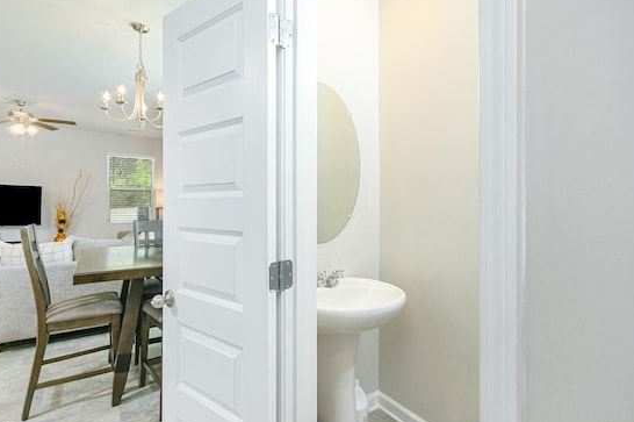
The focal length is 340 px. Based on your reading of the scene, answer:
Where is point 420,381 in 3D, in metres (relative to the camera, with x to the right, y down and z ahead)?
(0.56, 0.92, 1.87)

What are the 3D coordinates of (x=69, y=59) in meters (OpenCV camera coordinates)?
(-2.57, -1.57, 3.50)

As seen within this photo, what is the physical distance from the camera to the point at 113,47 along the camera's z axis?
10.7 feet

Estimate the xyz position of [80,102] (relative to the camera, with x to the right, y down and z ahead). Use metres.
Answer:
(-3.46, -1.59, 4.97)

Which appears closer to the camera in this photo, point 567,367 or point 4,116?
point 567,367

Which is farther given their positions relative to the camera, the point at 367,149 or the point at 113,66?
the point at 113,66

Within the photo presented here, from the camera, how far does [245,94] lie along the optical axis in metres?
1.11

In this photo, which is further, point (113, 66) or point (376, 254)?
point (113, 66)

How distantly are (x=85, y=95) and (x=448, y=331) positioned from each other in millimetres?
5294

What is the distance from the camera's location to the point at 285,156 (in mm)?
1099

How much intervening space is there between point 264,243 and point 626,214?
841 millimetres

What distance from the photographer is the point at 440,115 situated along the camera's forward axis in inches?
68.6

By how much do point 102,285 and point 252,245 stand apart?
303 centimetres

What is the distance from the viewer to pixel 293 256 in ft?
3.72

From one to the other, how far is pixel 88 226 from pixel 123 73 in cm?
397

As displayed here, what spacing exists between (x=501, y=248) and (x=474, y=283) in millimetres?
1199

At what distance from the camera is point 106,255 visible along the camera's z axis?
8.87 ft

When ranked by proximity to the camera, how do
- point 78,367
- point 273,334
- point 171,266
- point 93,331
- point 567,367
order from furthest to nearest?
point 93,331 > point 78,367 > point 171,266 > point 273,334 > point 567,367

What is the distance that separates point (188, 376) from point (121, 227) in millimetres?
6740

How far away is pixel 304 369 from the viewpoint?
46.1 inches

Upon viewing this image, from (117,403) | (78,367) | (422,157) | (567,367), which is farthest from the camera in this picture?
(78,367)

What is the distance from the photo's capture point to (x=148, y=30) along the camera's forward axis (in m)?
2.99

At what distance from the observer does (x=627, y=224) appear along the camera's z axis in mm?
456
